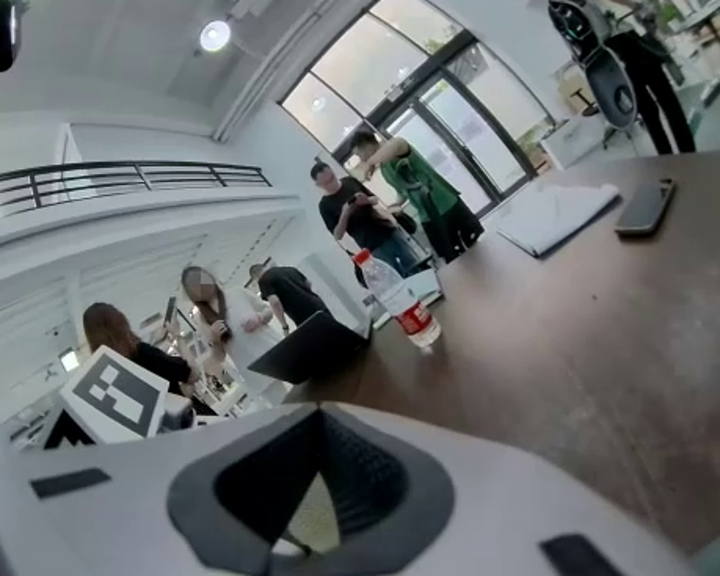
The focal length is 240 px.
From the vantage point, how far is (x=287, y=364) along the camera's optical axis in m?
0.652

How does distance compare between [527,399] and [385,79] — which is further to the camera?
[385,79]

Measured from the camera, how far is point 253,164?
4.061 m

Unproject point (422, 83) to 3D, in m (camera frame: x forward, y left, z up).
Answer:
(3.207, -1.154, 3.350)

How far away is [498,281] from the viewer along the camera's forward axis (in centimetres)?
46.7

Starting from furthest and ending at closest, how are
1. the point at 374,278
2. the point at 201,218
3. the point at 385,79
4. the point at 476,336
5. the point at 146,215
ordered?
the point at 385,79
the point at 201,218
the point at 146,215
the point at 374,278
the point at 476,336

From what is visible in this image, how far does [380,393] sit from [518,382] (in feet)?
0.827

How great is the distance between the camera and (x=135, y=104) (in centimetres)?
218.0

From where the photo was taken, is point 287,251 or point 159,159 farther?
point 287,251

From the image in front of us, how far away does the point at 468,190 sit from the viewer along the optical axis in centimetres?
370.8

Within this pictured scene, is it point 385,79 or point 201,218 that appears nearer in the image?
point 201,218

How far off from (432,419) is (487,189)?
14.061 feet

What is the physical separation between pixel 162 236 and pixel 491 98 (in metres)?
4.940

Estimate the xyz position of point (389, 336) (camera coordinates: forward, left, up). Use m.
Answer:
(0.633, -0.081, -0.130)

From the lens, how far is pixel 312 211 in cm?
415.4

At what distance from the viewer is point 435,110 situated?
3364 millimetres

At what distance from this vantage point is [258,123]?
12.381 ft

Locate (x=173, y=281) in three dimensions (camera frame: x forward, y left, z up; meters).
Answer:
(3.030, 2.923, 0.096)

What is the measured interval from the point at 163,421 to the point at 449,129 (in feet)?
14.964

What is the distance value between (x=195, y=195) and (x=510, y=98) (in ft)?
15.673

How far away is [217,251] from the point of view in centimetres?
355.9

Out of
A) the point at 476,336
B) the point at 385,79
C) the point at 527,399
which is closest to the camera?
the point at 527,399

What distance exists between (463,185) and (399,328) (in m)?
3.921
